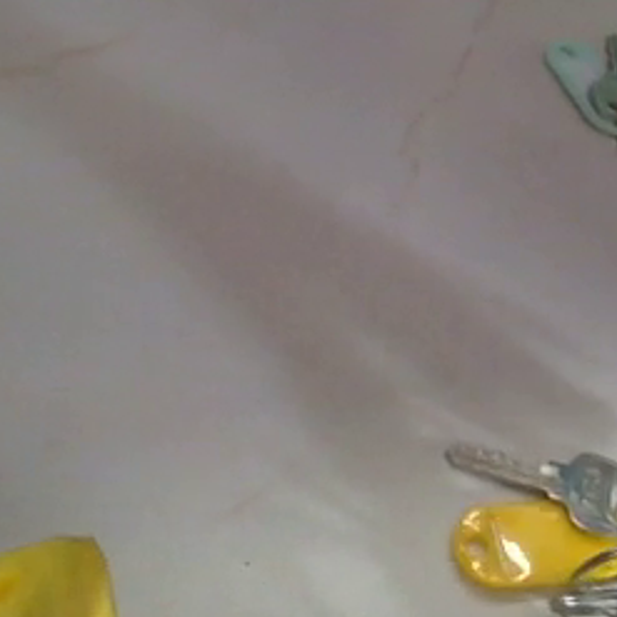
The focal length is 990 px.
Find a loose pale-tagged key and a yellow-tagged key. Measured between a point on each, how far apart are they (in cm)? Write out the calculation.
Loose pale-tagged key: at (603, 83), depth: about 36.3 cm
Yellow-tagged key: at (528, 550), depth: about 24.7 cm
Offset in the image plane: about 14.1 cm
Depth offset = 36.3 - 24.7 = 11.6 cm
Total distance = sqrt(offset in the image plane^2 + depth offset^2) = sqrt(14.1^2 + 11.6^2) = 18.3 cm
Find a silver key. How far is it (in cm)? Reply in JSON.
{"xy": [568, 480], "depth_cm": 26.3}
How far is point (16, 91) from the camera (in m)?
0.309
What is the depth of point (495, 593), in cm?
24.1
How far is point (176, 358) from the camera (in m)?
0.263
